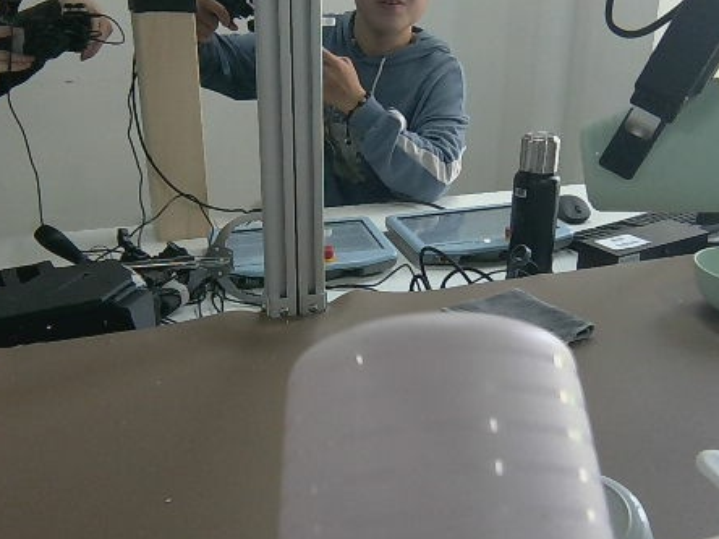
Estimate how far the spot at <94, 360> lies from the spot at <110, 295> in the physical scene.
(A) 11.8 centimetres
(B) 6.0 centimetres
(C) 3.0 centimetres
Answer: A
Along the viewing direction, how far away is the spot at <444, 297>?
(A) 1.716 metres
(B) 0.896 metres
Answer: B
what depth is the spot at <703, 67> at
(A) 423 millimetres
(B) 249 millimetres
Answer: A
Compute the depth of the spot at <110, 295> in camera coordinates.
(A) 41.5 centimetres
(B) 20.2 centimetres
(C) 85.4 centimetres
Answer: C
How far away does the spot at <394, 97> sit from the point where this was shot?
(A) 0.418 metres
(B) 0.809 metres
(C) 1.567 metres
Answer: C
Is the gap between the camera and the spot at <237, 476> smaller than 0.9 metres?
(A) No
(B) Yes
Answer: B
